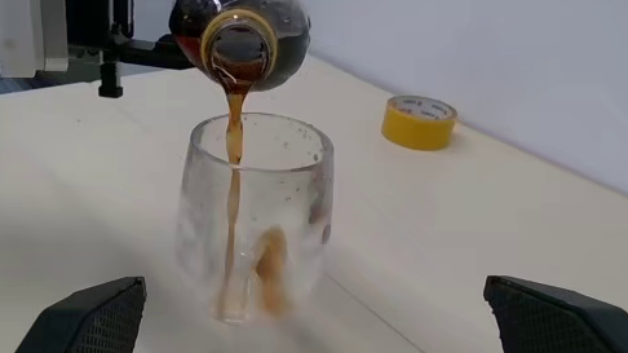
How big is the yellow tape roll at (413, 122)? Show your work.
True span ~ 8.4 cm
Edge pixels: (383, 116), (453, 130)
Span in the image = sqrt((453 - 383)**2 + (130 - 116)**2) = 71 px
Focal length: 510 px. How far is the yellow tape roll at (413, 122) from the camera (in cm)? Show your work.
Depth = focal length * true span / span in the image = 510 * 8.4 / 71 = 60.3 cm
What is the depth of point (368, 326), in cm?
37.3
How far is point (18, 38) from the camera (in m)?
0.248
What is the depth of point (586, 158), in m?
0.591
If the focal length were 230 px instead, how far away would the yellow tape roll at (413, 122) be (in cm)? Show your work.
Depth = focal length * true span / span in the image = 230 * 8.4 / 71 = 27.2 cm
